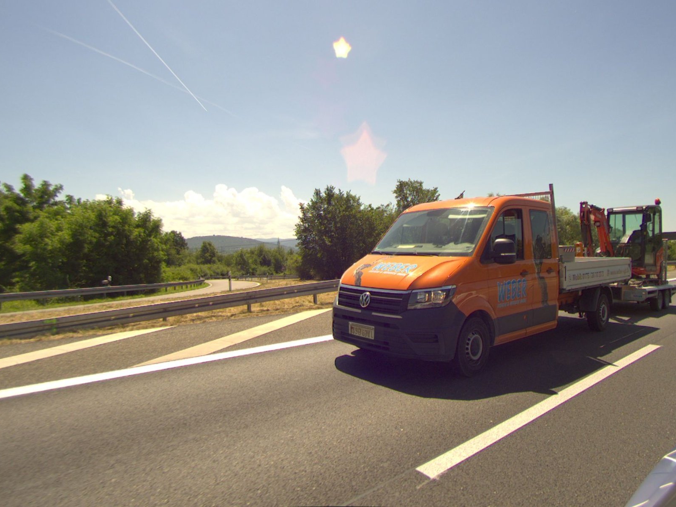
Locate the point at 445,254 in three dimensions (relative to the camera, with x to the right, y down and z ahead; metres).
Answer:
(1.43, 0.02, 5.55)

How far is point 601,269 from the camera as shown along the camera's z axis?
7582 mm

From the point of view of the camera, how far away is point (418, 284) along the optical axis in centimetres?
523

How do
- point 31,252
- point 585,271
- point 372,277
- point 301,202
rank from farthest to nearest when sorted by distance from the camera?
point 301,202
point 31,252
point 585,271
point 372,277

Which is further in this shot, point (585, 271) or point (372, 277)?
point (585, 271)

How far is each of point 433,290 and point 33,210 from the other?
34379 millimetres

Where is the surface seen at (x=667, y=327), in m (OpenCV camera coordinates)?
(6.34, 1.36, 8.03)

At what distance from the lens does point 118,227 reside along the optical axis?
26293mm

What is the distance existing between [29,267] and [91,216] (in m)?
4.32

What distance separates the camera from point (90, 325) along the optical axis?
7.89 m

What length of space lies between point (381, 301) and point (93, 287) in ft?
69.1

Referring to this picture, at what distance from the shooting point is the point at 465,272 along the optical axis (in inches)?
199

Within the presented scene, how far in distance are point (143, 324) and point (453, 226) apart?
6.10 metres

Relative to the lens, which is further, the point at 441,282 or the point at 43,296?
the point at 43,296

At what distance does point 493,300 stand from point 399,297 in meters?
1.19

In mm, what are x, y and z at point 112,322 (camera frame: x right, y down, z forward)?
(-4342, 1276, 8146)

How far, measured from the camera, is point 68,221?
26.6 meters

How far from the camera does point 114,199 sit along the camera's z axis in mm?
30629

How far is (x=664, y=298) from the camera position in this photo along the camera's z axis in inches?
423

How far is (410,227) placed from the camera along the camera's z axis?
273 inches

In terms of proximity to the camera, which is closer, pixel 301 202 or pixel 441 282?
pixel 441 282

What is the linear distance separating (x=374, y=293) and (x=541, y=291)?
2.51 metres

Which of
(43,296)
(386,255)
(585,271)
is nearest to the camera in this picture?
(386,255)
